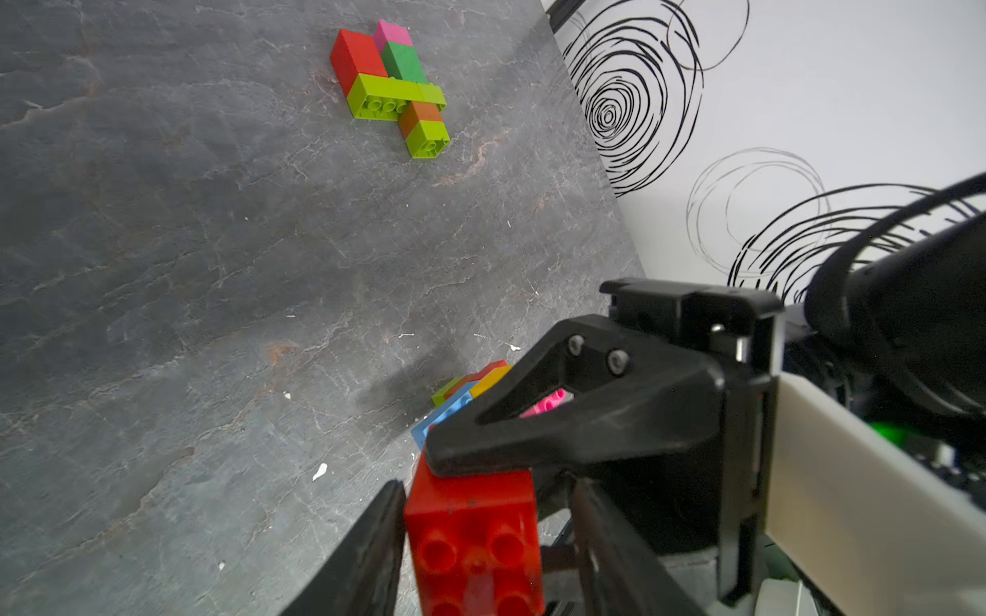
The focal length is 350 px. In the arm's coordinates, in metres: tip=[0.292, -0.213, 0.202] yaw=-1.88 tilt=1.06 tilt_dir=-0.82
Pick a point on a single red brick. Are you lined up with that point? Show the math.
Single red brick: at (473, 550)
Where the gripper would land if lowered straight down: (490, 505)
Offset right in the picture ≈ -0.007 m
Offset up in the picture ≈ -0.008 m
Picture right, in the arm's axes = (cos(yaw), sin(yaw)) = (cos(-1.88), sin(-1.88)) = (-0.304, -0.953)
Picture up, in the arm's axes = (-sin(yaw), cos(yaw)) = (0.953, -0.304)
Move = offset right · picture right + offset up · picture up = -0.007 · (-0.304, -0.953) + (-0.008) · (0.953, -0.304) = (-0.005, 0.009) m
Goal = tip + move = (0.292, -0.213) + (-0.005, 0.009) = (0.287, -0.204) m
Distance to move = √((-0.005)² + 0.009²) = 0.010 m
Lined up (within 0.02 m)? 0.010 < 0.02, so yes
